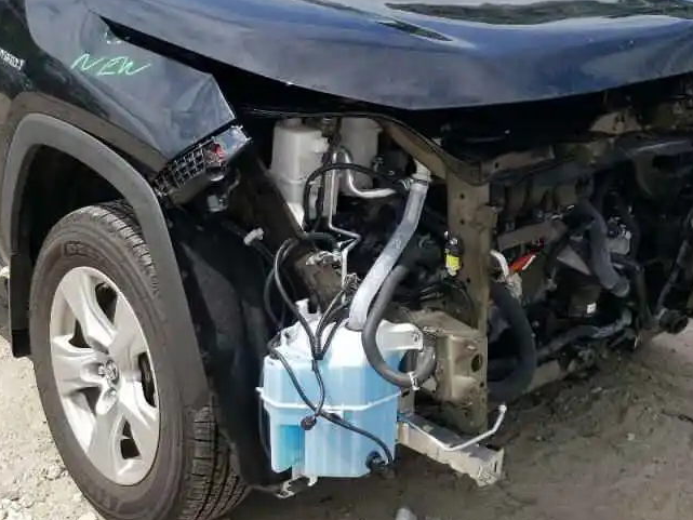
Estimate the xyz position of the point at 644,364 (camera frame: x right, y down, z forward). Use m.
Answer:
(1.06, 0.37, 4.32)

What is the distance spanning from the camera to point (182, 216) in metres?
2.78

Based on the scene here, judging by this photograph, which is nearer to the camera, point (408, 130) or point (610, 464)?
point (408, 130)

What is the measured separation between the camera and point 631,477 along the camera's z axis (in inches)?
144

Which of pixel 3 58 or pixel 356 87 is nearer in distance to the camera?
pixel 356 87

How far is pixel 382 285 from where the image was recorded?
2.66 m

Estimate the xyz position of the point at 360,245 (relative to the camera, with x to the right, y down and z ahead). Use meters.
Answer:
(0.03, -0.03, 2.84)

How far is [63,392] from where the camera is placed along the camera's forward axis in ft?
10.9

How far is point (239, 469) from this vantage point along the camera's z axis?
9.22ft

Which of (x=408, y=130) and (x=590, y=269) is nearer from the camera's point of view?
(x=408, y=130)

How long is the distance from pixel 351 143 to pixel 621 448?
1.57 metres

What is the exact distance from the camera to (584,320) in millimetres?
3383

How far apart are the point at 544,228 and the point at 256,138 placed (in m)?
0.75

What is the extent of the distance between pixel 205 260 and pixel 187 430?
0.42m

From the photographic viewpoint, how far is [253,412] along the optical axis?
2767mm

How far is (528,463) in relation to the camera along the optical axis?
12.1 feet

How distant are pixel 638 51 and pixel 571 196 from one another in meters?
0.45

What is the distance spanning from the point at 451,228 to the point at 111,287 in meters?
0.94

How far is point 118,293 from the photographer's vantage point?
3008 mm

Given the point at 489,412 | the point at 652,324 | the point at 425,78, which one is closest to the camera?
the point at 425,78

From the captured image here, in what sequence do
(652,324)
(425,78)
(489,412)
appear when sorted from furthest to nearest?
1. (652,324)
2. (489,412)
3. (425,78)

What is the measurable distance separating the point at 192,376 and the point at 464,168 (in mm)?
785

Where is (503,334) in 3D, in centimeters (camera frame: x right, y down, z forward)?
(40, 19, 306)
